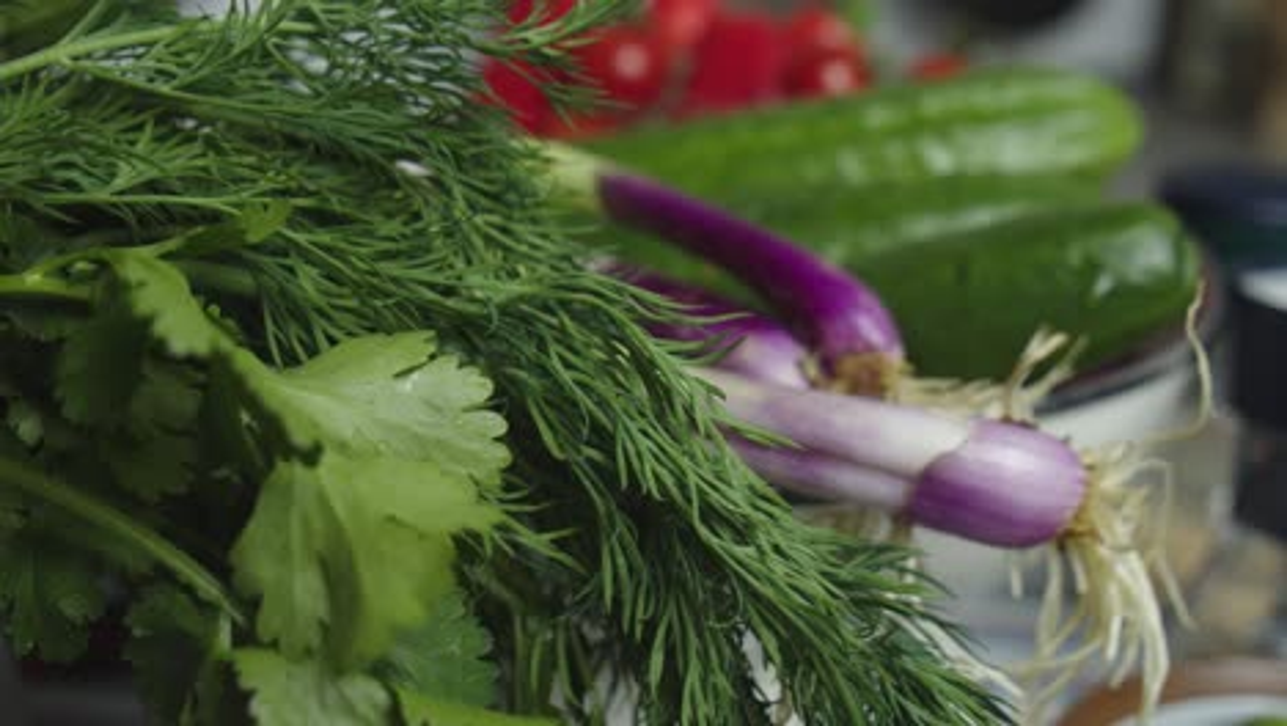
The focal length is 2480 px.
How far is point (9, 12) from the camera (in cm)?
40.0
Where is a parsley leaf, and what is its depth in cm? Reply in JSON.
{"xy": [386, 405], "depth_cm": 35.7}
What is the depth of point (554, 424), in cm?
38.2
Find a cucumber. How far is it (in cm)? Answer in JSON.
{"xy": [895, 136], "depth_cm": 62.1}
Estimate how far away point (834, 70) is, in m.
0.784
